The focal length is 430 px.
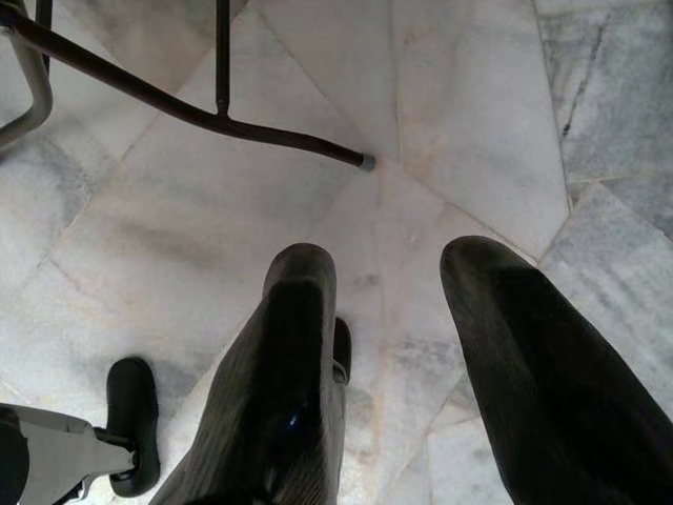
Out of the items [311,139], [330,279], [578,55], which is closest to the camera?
[330,279]

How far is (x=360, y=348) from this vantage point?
0.64 m

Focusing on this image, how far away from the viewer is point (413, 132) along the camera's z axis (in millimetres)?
687

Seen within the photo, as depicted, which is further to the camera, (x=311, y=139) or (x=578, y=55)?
(x=578, y=55)

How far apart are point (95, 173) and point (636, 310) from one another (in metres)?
0.89

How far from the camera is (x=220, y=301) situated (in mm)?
655

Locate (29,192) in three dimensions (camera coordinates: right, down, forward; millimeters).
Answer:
(-505, -95, 691)

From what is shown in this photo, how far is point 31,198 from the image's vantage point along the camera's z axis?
690 millimetres

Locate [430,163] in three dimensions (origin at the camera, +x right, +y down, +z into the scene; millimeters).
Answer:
(150, -138, 679)

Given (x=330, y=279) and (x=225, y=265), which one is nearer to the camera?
(x=330, y=279)

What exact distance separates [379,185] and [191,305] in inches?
13.70

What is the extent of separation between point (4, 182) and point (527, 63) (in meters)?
0.89

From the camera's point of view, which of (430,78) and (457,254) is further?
(430,78)

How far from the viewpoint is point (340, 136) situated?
2.257 feet

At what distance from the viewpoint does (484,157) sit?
0.68 meters

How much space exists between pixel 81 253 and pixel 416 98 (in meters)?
0.60

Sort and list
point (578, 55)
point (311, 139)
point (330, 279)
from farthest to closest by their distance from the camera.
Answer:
point (578, 55)
point (311, 139)
point (330, 279)

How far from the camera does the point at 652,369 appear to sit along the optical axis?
64.1cm

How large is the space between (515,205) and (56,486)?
67.3cm

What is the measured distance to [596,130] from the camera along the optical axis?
0.69 meters

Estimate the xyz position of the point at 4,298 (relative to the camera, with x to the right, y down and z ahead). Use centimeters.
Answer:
(-53.1, 7.7, 67.2)

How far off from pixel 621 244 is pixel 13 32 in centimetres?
79.3

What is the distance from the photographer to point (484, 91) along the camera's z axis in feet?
2.29
